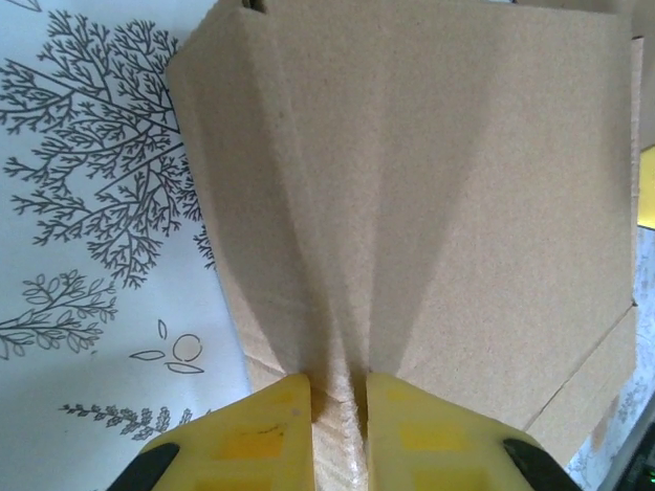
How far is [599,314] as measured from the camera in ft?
0.614

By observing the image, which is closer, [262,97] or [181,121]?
[262,97]

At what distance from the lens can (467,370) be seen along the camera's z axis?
11.7 cm

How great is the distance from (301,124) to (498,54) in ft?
0.245

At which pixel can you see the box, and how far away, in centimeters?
[413,205], 9.6 centimeters

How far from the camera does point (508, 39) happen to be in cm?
11.9

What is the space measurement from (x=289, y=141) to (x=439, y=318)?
0.200 feet

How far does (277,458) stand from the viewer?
61 mm

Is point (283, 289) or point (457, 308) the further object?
point (457, 308)

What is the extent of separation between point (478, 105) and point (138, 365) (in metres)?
0.110

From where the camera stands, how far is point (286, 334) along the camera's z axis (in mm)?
92

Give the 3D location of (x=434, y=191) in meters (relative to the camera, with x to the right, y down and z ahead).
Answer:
(0.026, -0.013, 0.101)

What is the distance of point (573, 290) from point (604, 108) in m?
0.077

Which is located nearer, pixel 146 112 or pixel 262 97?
pixel 262 97

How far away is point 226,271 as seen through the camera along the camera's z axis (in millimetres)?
104

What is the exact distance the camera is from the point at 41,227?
83mm

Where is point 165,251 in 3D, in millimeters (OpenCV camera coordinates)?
(-40, 2, 100)

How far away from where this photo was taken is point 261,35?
7.0 cm
